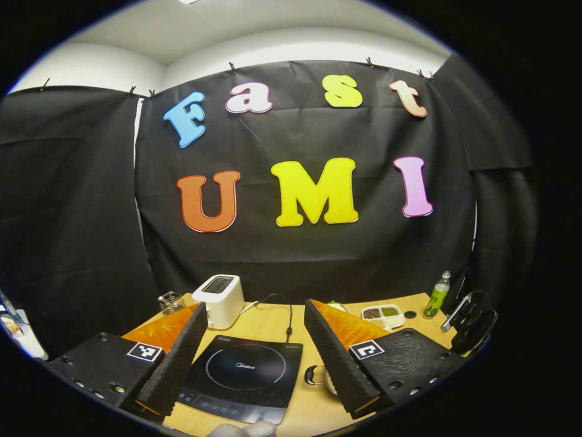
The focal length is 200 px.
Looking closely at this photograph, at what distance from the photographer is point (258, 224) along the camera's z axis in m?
0.79

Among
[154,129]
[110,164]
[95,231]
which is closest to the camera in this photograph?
[95,231]

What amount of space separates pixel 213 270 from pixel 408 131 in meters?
1.18

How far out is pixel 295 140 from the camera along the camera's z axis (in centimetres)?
76.2

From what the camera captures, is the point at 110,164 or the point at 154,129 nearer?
the point at 110,164

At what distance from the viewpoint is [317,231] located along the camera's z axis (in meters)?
0.78

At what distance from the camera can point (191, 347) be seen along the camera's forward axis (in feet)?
0.27

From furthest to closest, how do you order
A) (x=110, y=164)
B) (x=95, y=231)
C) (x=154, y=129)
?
(x=154, y=129) > (x=110, y=164) > (x=95, y=231)

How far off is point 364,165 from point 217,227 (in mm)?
693

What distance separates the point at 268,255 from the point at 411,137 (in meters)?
0.90

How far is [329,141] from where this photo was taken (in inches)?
29.74

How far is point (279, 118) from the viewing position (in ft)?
2.47

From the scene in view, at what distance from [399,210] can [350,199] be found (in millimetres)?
228

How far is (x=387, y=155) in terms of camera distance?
2.401 feet

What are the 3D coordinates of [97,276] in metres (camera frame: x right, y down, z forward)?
(-0.833, 0.294, 0.487)

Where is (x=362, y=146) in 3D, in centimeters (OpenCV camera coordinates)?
(32.1, -34.7, 74.8)

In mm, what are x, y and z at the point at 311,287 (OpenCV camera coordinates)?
(99, 339, 791)

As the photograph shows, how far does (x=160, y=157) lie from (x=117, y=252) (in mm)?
580

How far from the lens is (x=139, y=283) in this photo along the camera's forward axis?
69.0 centimetres

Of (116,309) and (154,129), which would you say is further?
(154,129)

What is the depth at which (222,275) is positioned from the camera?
2.220ft

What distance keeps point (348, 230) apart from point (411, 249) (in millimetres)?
339
